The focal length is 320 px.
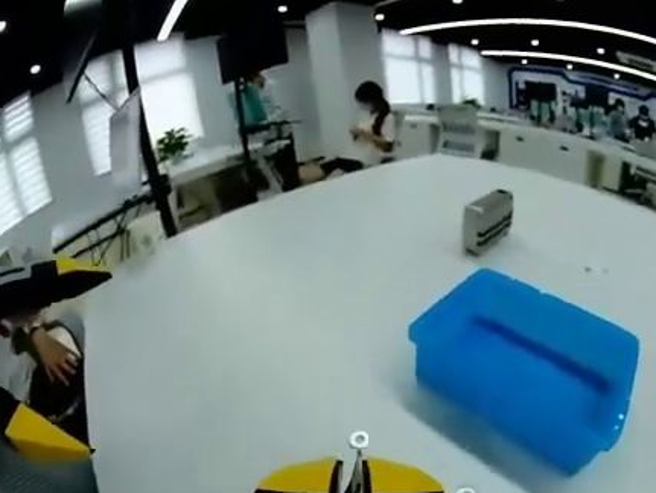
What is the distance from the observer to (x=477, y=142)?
2573 millimetres

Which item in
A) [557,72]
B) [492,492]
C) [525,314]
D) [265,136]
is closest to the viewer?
[492,492]

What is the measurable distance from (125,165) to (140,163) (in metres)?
0.107

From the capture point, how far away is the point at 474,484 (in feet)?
0.479

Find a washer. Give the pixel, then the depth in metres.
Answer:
[359,438], 0.196 metres

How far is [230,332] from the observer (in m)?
0.328

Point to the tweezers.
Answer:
(355, 486)

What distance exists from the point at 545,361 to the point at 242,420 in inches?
10.40

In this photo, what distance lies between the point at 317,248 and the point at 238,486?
355 mm

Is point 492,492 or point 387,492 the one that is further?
point 492,492

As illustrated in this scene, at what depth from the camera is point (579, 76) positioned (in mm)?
3501

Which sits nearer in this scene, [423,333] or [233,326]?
[423,333]

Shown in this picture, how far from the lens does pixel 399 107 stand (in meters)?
5.389

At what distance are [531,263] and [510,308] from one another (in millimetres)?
157

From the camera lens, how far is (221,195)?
8.836 feet

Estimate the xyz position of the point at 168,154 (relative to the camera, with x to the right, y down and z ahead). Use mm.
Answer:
(-1508, -930, 2723)

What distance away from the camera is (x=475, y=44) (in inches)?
209.19

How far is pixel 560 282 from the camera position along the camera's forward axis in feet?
1.066

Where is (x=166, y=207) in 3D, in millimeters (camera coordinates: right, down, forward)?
(-451, -124, 824)
